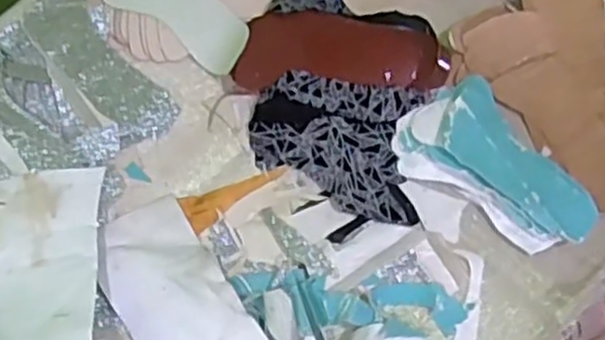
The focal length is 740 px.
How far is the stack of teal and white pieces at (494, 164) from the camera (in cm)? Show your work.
Edge pixels: (438, 89), (578, 241)
True size ≈ 19.1 cm
Apparent size = sqrt((578 - 438)^2 + (241 - 89)^2) = 207 px
Distance from the camera = focal length * true size / apparent size = 740 * 19.1 / 207 = 68.3 cm
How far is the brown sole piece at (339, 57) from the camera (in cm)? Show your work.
Edge pixels: (230, 74), (447, 69)
True size ≈ 20.6 cm
Apparent size = sqrt((447 - 230)^2 + (74 - 69)^2) = 217 px
Distance from the camera = focal length * true size / apparent size = 740 * 20.6 / 217 = 70.2 cm
